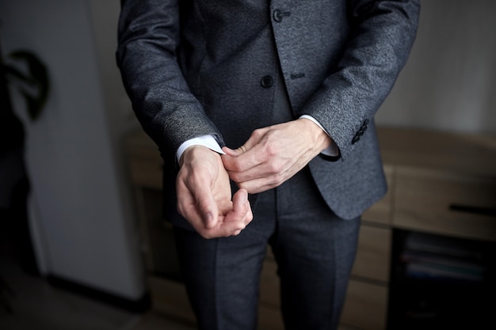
### What is the depth value of the white shirt cuff near [200, 142], in cm? Leave out the unit.
133

